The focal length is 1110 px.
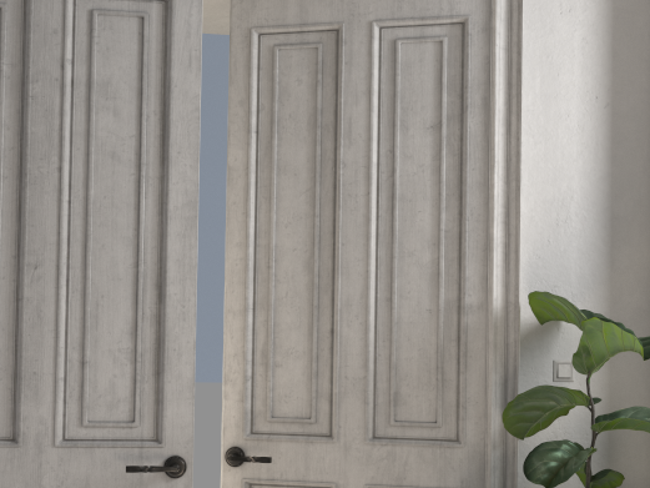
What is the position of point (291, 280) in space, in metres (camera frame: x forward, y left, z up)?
(4.33, 0.13, -0.14)

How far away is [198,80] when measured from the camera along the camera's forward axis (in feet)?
13.2

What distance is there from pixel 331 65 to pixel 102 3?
2.95 ft

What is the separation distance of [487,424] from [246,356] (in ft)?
3.20

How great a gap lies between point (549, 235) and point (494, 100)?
54cm

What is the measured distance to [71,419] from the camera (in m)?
3.88

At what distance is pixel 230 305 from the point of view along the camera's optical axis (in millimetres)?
4360

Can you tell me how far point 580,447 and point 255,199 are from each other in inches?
62.8

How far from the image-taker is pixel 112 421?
154 inches

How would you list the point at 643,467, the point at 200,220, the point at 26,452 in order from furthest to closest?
the point at 200,220
the point at 643,467
the point at 26,452

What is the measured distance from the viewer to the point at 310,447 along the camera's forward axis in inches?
166

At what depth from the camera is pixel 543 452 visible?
11.7ft

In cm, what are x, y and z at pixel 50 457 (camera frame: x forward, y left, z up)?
(384, 96, -74)

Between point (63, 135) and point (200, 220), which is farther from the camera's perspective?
point (200, 220)

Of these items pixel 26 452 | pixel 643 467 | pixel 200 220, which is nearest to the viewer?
pixel 26 452

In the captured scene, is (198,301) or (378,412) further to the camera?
(198,301)

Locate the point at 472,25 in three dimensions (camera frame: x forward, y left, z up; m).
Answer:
(4.22, -0.56, 0.82)

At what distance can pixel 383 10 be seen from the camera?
4.31m

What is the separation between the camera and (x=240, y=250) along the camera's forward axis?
4374 mm

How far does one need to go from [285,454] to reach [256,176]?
110 centimetres

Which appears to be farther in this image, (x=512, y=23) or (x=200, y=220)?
(x=200, y=220)

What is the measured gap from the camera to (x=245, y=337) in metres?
4.33

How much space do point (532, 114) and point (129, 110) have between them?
149 cm
